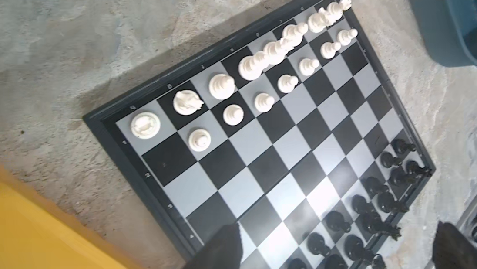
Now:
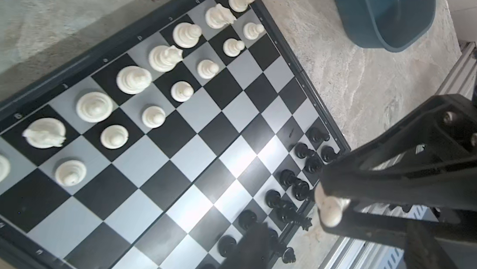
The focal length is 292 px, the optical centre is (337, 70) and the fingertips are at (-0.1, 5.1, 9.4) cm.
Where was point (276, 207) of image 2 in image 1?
[362, 213]
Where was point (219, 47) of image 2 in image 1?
[317, 49]
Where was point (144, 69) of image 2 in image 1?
[259, 60]
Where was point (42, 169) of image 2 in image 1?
[180, 133]
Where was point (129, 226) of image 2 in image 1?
[236, 200]
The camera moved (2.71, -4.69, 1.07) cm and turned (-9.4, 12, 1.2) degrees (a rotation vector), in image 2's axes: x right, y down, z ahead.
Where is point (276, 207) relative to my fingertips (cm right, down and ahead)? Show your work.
In image 1: (362, 213)
Lens distortion: small
Corrected for the turn = (362, 213) rotated by (9.4, -12, -1.2) degrees = (303, 158)
Parallax in y = 158 - 207 = -49 px
Pixels from centre = 158 - 70 = 88 px
Depth = (focal length * move down - pixels from centre * move ahead) / parallax = (292 * (-4.69) - 88 * 1.07) / (-49) = (-1369.48 - 94.16) / (-49) = -1463.64 / (-49) = 29.9 cm
Right of the camera ≈ -6.2 cm
Down from the camera ≈ 13.0 cm
Offset = (right, down, depth) - fingertips = (-6.2, 13.0, 29.9) - (-0.1, 5.1, 9.4) = (-6.1, 7.9, 20.5) cm
Would the fingertips close on that exact spot? no
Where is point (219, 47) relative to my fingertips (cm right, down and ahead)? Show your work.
In image 1: (317, 49)
Lens distortion: small
Corrected for the turn = (317, 49) rotated by (9.4, -12, -1.2) degrees = (251, -1)
Parallax in y = -1 - 47 = -48 px
Pixels from centre = -1 - 70 = -71 px
Depth = (focal length * move down - pixels from centre * move ahead) / parallax = (292 * (-4.69) - (-71) * 1.07) / (-48) = (-1369.48 - (-75.97)) / (-48) = -1293.51 / (-48) = 26.9 cm
Right of the camera = (x - centre x) * depth / focal length = (219 - 337) * 26.9 / 292 = -10.9 cm
Down from the camera = (y - centre y) * depth / focal length = (47 - 70) * 26.9 / 292 = -2.1 cm
Offset = (right, down, depth) - fingertips = (-10.9, -2.1, 26.9) - (-0.1, 5.1, 9.4) = (-10.8, -7.2, 17.5) cm
Would the fingertips close on that exact spot? no
